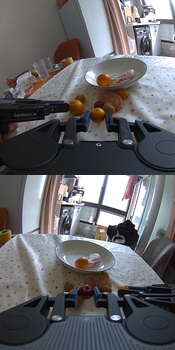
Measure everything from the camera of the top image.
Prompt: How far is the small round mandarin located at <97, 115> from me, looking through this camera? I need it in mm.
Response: Depth: 128 millimetres.

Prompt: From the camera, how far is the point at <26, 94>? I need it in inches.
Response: Its depth is about 19.5 inches.

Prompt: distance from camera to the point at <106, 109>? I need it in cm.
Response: Roughly 21.2 centimetres.

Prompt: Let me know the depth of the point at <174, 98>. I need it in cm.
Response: Close to 17.5 centimetres.

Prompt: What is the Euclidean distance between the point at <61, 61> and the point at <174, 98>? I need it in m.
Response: Approximately 0.638 metres.

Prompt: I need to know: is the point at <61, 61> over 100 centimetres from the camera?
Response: No

